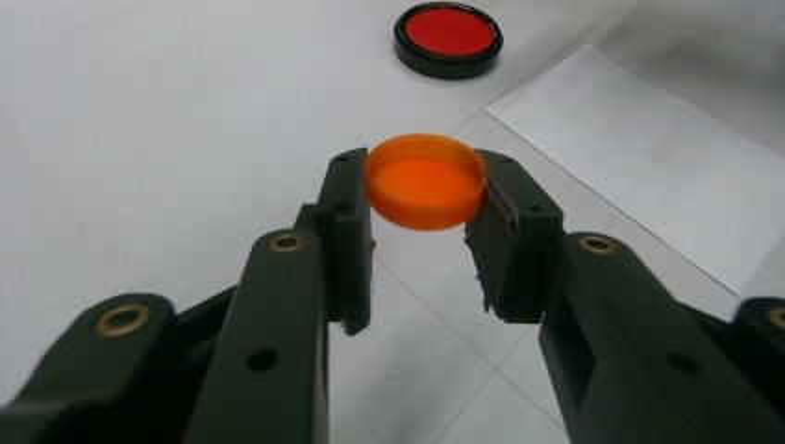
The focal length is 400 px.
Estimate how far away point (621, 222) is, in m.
0.190
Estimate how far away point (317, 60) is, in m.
0.249
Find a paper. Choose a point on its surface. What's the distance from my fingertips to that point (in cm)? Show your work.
Where the fingertips would meet: pixel (410, 204), depth ≈ 10.8 cm
Paper: pixel (693, 180), depth ≈ 20.8 cm
Forward = object depth − fingertip depth = 20.8 − 10.8 = 10.0 cm
Right of the fingertips ≈ 15.2 cm
Down from the fingertips ≈ -1.7 cm
Total distance = √(forward² + right² + down²) = √(10.0² + 15.2² + (-1.7)²) = 18.3 cm
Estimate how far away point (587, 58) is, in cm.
26.6
